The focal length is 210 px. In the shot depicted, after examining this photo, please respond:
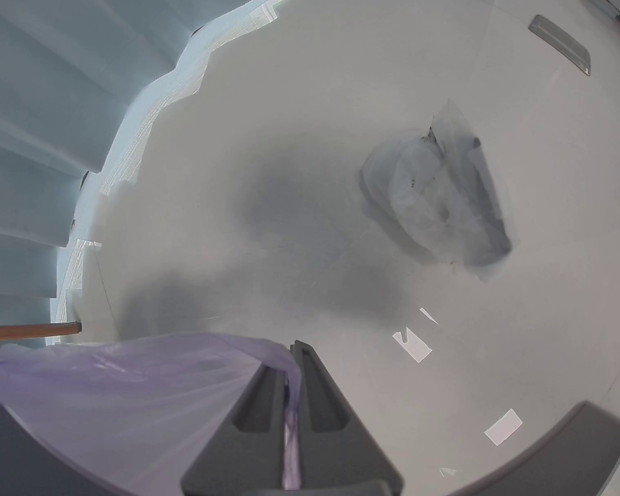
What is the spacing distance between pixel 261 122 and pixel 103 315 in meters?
0.387

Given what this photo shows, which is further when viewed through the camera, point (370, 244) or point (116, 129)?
point (116, 129)

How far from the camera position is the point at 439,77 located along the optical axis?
150 mm

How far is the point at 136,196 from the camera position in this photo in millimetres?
240

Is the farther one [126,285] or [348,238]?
[126,285]

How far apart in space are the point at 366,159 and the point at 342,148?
0.022 meters

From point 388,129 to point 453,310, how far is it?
147 millimetres

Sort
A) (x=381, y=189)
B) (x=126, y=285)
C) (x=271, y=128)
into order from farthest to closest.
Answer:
(x=126, y=285) > (x=271, y=128) > (x=381, y=189)

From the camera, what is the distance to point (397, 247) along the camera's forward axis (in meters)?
0.145

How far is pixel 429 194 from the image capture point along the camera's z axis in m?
0.087

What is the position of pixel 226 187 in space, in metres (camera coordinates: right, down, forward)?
(-0.081, -0.060, 0.193)

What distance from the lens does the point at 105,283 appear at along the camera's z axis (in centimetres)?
25.1

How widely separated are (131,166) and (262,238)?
0.281 meters

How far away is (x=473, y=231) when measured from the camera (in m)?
0.073

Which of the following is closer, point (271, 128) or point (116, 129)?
point (271, 128)

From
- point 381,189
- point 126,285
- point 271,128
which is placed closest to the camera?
point 381,189

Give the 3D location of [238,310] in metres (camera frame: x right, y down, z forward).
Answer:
(-0.062, 0.055, 0.175)

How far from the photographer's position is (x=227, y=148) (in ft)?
0.658

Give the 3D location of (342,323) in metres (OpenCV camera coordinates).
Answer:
(0.024, 0.055, 0.150)

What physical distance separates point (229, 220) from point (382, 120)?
0.163 m

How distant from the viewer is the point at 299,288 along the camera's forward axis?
0.532 feet

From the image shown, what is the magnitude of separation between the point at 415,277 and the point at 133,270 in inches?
12.58

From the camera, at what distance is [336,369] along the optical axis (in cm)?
14.7
